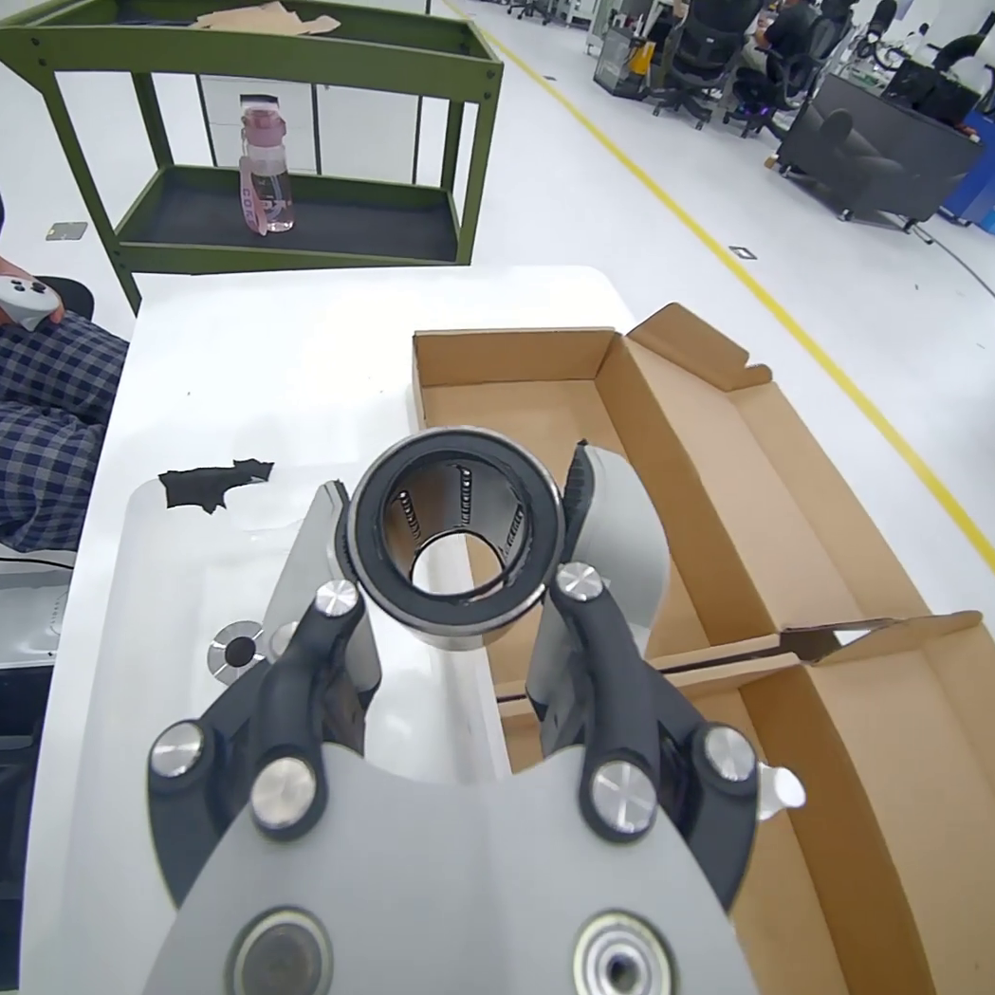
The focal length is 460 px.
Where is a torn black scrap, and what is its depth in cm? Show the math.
Position in the image: (205, 485)
Edge pixels: (166, 496), (266, 480)
Span in the image = sqrt((266 - 166)^2 + (496 - 480)^2) = 101 px
Physical span: about 6.2 cm
Distance = focal length * physical span / span in the image = 460 * 6.2 / 101 = 28.2 cm
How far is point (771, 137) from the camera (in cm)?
353.1
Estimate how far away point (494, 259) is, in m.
1.80
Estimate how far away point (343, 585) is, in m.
0.09
